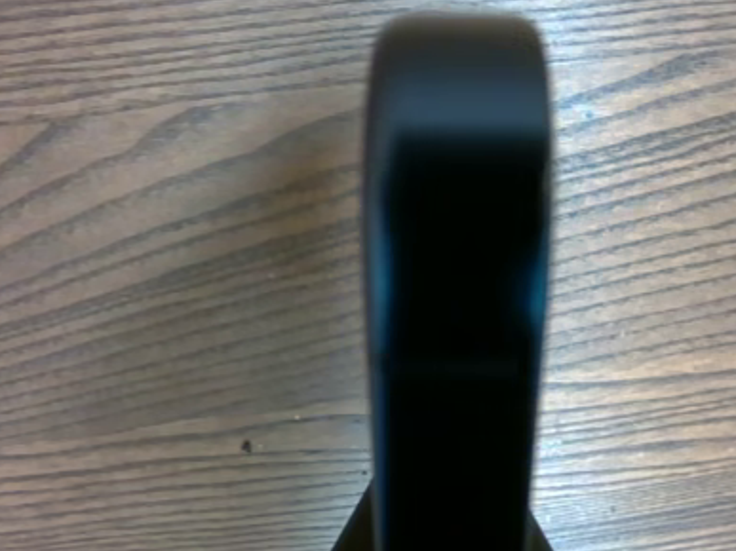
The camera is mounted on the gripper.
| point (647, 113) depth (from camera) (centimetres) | 22 |
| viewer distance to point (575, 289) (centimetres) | 24 |
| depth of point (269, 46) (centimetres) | 23 |
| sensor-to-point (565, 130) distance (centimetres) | 23 |
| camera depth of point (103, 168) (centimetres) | 24 |
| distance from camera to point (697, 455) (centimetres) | 25 |
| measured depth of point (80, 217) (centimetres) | 24 |
